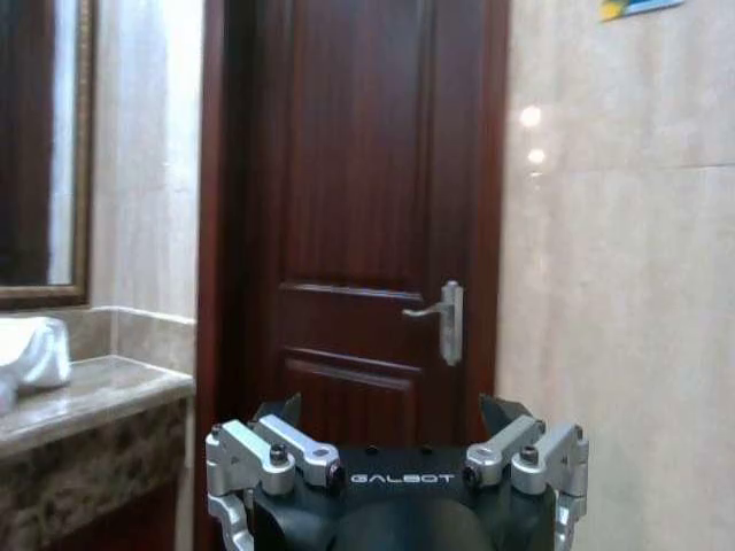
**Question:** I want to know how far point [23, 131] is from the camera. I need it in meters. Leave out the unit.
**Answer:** 1.575

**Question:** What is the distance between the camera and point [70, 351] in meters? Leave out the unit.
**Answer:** 1.094

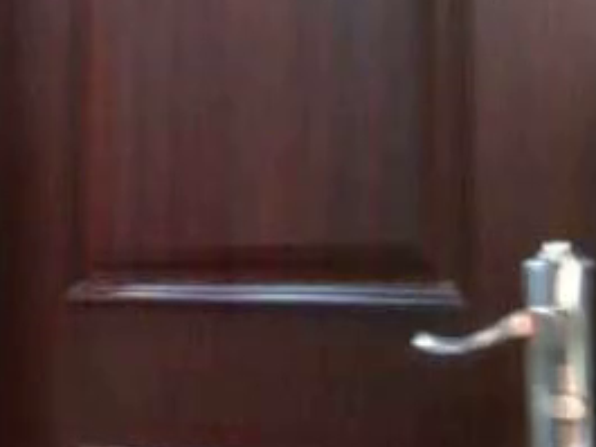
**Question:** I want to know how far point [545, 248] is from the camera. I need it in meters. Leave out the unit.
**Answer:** 0.627

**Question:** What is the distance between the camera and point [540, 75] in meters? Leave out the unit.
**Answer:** 0.631

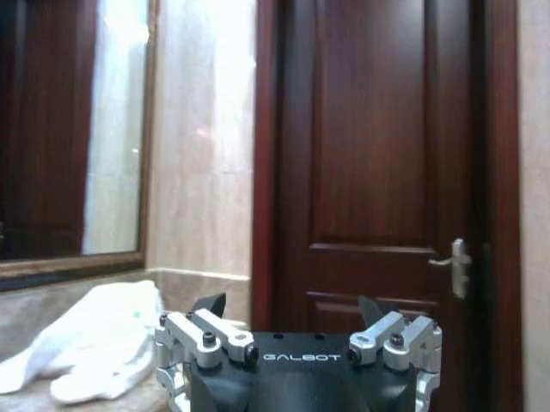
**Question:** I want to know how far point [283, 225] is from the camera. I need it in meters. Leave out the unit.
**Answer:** 1.085

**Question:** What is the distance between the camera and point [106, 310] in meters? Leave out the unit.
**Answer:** 0.633

